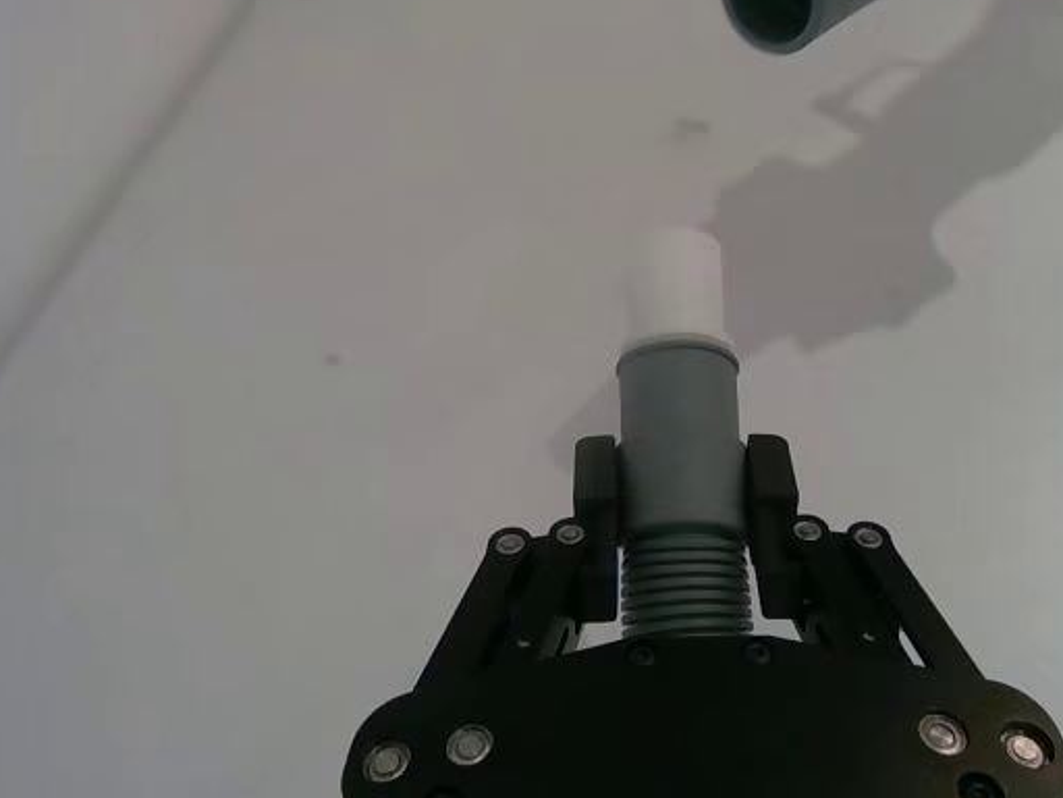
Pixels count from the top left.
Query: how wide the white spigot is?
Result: 2.0 centimeters
